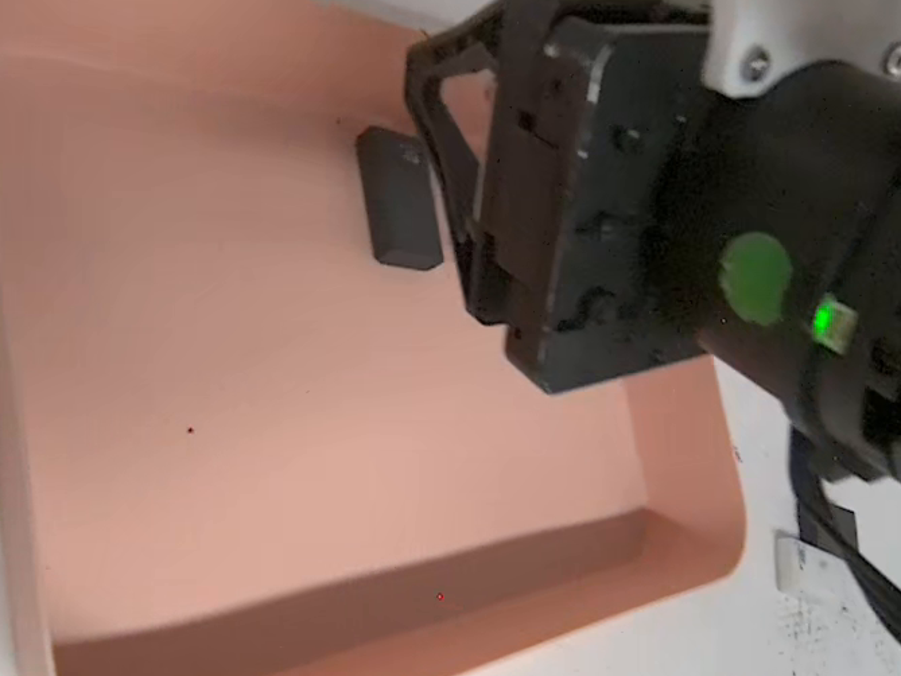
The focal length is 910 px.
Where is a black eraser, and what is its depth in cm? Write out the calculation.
Pixel: (403, 198)
Endpoints: (387, 128), (411, 270)
Span in pixels = sqrt((411 - 387)^2 + (270 - 128)^2) = 144 px
Actual span ≈ 4.8 cm
Depth = focal length * actual span / span in pixels = 910 * 4.8 / 144 = 30.3 cm
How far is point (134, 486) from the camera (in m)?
0.237
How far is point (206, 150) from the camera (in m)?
0.275
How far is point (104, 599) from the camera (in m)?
0.226
